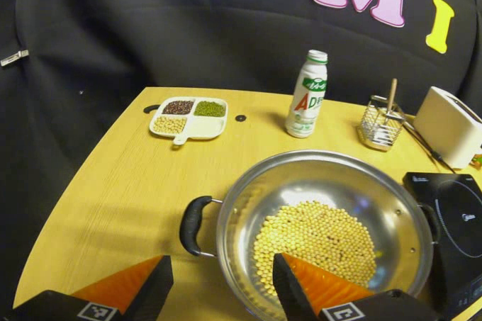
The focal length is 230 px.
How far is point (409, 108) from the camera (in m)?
0.694
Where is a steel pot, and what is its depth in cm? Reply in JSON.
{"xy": [328, 230], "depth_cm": 29.1}
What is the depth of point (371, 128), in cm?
44.6
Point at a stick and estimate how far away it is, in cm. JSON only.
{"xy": [393, 93], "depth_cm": 42.9}
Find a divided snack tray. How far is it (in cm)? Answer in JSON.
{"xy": [189, 117], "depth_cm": 48.2}
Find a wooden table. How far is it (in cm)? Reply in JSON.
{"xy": [122, 200], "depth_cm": 31.9}
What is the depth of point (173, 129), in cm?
45.2
